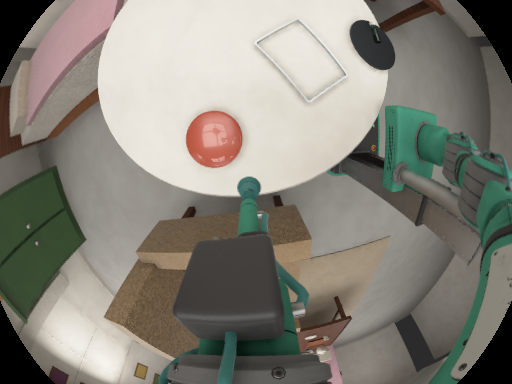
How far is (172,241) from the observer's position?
77.6cm

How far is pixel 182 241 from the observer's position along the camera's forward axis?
771mm

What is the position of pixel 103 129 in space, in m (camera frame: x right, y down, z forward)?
(-1.520, -0.623, 1.094)

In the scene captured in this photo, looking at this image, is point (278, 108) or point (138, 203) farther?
point (138, 203)

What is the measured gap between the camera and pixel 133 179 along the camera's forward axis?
131.5 cm

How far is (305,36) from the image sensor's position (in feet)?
1.213

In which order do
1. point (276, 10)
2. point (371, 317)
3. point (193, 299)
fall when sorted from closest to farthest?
point (193, 299)
point (276, 10)
point (371, 317)

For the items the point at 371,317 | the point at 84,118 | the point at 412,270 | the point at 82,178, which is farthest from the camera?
the point at 371,317

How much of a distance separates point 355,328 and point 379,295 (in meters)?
2.096

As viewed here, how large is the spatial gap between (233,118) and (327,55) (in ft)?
1.302

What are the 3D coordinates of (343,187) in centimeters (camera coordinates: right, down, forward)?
(80.3, -4.1, 139.6)

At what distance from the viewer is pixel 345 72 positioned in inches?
16.04

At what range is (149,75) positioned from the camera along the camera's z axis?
0.403m

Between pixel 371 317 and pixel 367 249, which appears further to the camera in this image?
pixel 371 317

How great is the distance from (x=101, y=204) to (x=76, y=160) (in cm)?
67.9

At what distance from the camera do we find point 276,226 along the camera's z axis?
31.48 inches

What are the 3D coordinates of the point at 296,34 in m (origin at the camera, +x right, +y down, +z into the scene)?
(0.134, -0.520, 0.368)

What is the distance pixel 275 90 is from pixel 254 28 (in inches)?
9.61

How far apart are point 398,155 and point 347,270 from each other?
6.539ft

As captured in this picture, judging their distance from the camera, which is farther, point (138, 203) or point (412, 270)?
point (412, 270)

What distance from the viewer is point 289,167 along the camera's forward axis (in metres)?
0.553

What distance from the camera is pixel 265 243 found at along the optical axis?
5.8 cm

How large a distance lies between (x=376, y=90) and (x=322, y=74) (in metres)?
0.236
